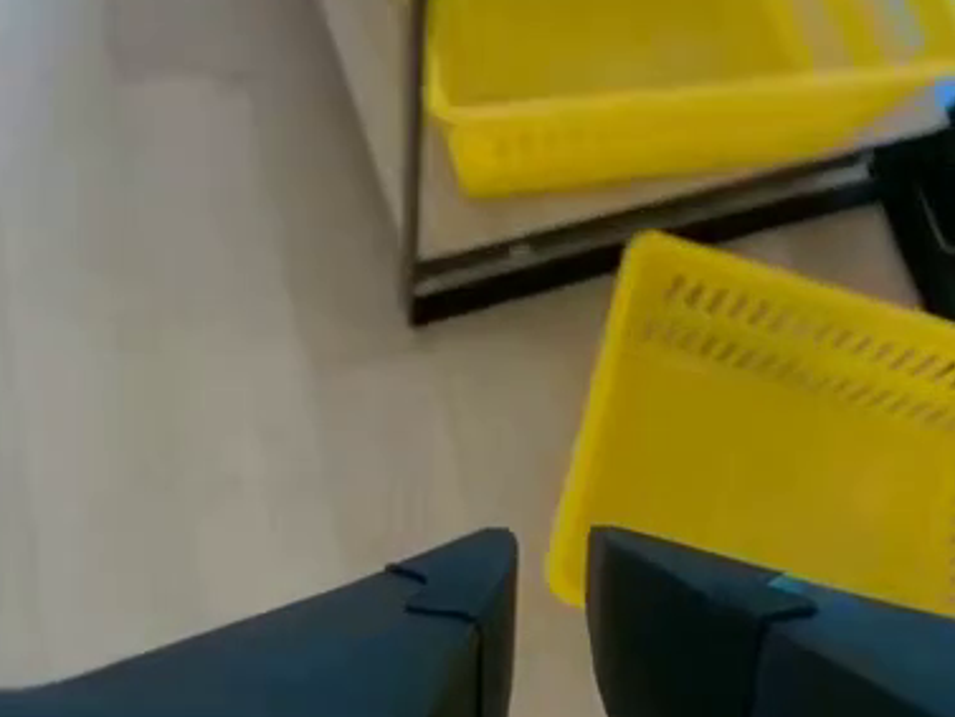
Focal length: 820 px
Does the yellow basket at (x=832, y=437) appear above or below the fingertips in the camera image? In the camera image, the yellow basket at (x=832, y=437) is above the fingertips.
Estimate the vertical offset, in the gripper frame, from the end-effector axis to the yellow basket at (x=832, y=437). The up/down move of the end effector in its own frame that lines it up with the yellow basket at (x=832, y=437) is 0.054 m down.
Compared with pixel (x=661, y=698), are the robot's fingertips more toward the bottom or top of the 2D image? The robot's fingertips are nearer the top of the 2D image than pixel (x=661, y=698).
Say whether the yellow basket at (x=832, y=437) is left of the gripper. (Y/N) N
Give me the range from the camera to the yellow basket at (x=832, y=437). The scene depth at the yellow basket at (x=832, y=437) is 0.308 m.
